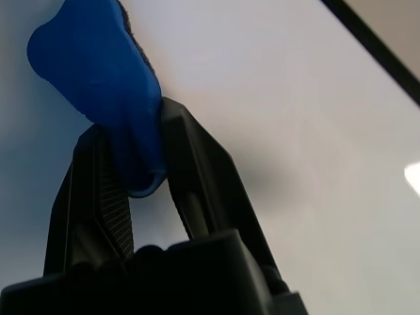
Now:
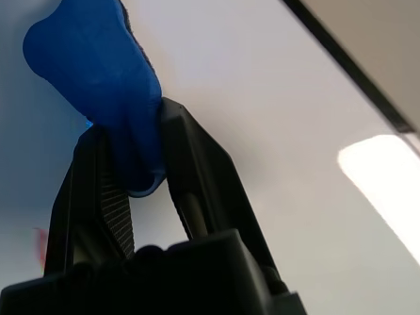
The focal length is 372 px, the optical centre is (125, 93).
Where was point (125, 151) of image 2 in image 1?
moved
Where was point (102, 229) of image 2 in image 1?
on the gripper
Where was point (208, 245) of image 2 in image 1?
on the gripper
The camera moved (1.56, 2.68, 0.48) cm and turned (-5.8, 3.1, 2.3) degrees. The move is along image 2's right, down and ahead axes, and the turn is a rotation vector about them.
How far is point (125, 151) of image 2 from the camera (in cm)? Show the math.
Match in image 1: it moved, so can't triangulate
Depth by eye ≈ 12.3 cm
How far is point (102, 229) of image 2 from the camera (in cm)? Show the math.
Match in image 1: it moves with the camera, so can't triangulate
Depth by eye ≈ 9.0 cm
